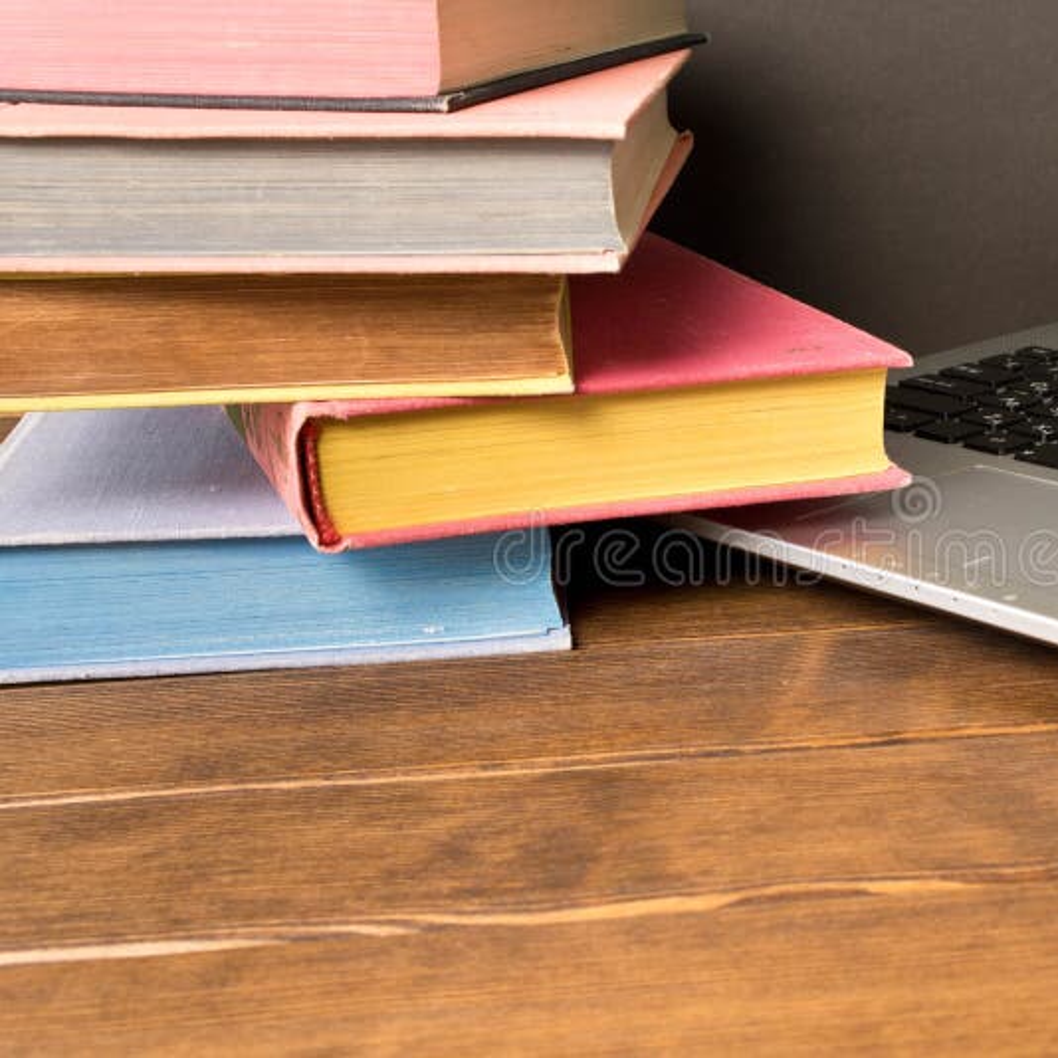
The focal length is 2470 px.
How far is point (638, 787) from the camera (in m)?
0.523
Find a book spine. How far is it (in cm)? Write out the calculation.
Position in the image: (288, 464)
Edge pixels: (258, 405), (331, 549)
Size in the image = √((331 − 258)² + (549 − 405)²) = 161 px
Actual size ≈ 3.7 cm
Distance = focal length × actual size / size in the image = 2470 × 3.7 / 161 = 56.8 cm
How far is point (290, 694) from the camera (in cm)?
57.5
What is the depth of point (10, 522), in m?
0.576
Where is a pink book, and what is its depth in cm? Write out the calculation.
Position in the image: (621, 421)
Edge pixels: (276, 486), (906, 361)
Size in the image = √((906 − 276)² + (486 − 361)²) = 642 px
Actual size ≈ 15.1 cm
Distance = focal length × actual size / size in the image = 2470 × 15.1 / 642 = 58.1 cm
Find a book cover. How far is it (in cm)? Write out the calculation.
Position in the image: (617, 355)
Edge pixels: (266, 468), (896, 349)
Size in the image = √((896 − 266)² + (468 − 349)²) = 641 px
Actual size ≈ 15.3 cm
Distance = focal length × actual size / size in the image = 2470 × 15.3 / 641 = 59.0 cm
